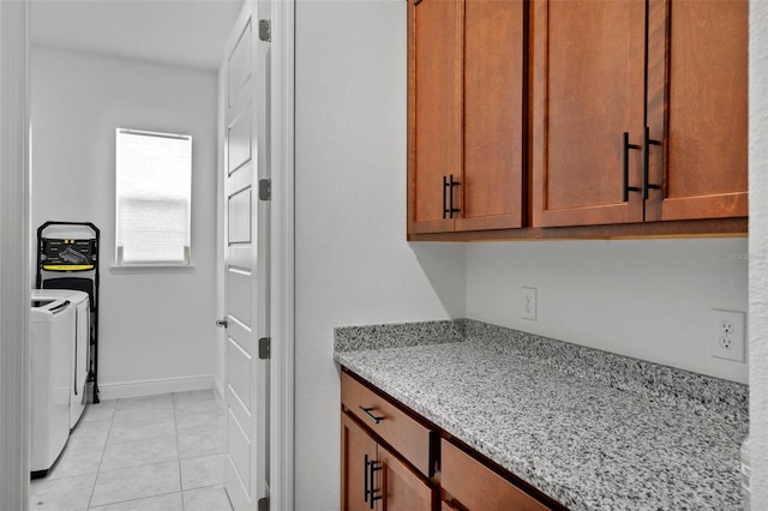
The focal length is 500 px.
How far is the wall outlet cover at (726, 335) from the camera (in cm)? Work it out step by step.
Edges: (728, 309), (728, 360)
Real size: about 11.5 cm
Size in the image = 360 - 309 = 51 px
Distance = focal length * real size / size in the image = 500 * 11.5 / 51 = 112.7 cm
